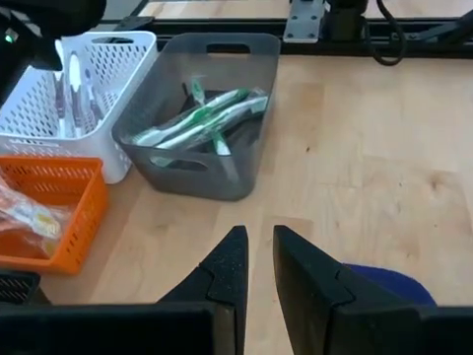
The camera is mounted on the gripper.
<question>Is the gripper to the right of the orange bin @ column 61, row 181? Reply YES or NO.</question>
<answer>YES</answer>
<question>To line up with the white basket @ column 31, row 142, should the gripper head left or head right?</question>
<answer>left</answer>
